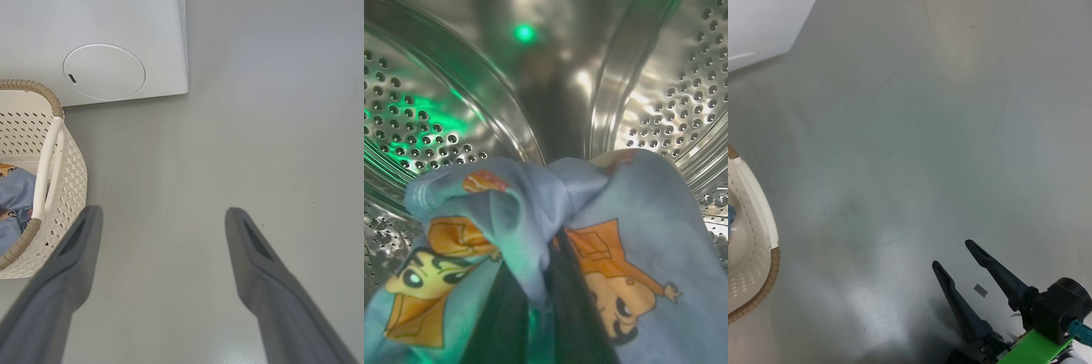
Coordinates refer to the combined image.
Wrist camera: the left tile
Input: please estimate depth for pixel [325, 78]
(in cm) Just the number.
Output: 44.6
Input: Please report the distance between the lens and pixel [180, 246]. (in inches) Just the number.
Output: 15.2
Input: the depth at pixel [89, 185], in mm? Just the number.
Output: 427
